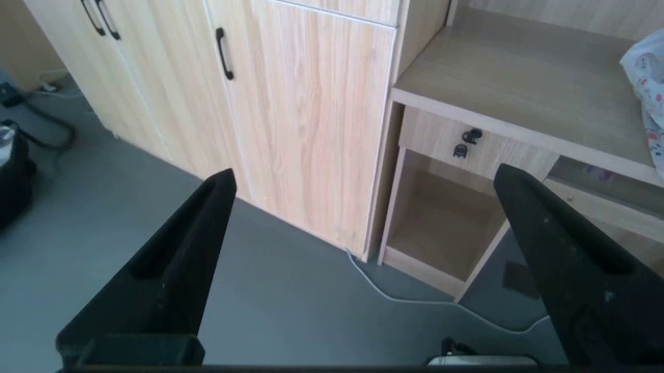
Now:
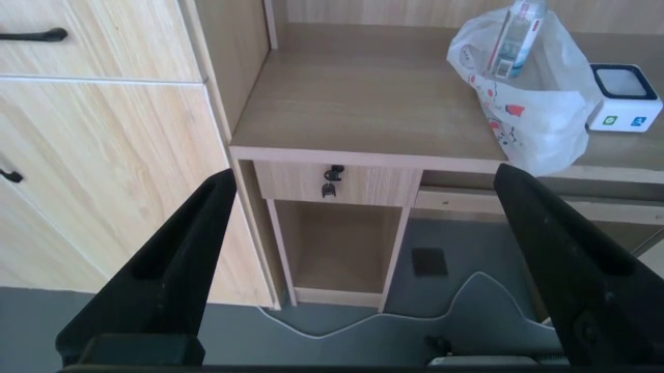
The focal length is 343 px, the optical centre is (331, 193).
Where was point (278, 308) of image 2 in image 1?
[364, 260]
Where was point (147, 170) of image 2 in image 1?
[320, 93]
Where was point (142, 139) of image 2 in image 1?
[329, 65]
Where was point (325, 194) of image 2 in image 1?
[456, 154]
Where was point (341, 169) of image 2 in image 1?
[480, 134]
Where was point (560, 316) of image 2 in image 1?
on the gripper
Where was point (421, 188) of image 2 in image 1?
[550, 176]
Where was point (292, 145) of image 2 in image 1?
[444, 100]
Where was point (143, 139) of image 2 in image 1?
[330, 65]
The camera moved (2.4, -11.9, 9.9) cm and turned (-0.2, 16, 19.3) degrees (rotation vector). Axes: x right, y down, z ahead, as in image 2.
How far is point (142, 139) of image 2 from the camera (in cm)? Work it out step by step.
In image 1: (329, 65)
Lens distortion: small
Corrected for the turn = (329, 65) rotated by (0.2, -16, -19.3) degrees = (186, 81)
Parallax in y = 81 - 139 = -58 px
Pixels from centre = 81 - 193 = -112 px
Depth = (focal length * move down - pixels from centre * move ahead) / parallax = (343 * (-11.9) - (-112) * 9.9) / (-58) = (-4081.7 - (-1108.8)) / (-58) = -2972.9 / (-58) = 51.3 cm
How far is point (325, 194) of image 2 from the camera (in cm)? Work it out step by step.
In image 1: (456, 154)
Lens distortion: small
Corrected for the turn = (456, 154) rotated by (0.2, -16, -19.3) degrees = (338, 133)
Parallax in y = 133 - 194 = -61 px
Pixels from centre = 133 - 193 = -60 px
Depth = (focal length * move down - pixels from centre * move ahead) / parallax = (343 * (-11.9) - (-60) * 9.9) / (-61) = (-4081.7 - (-594)) / (-61) = -3487.7 / (-61) = 57.2 cm
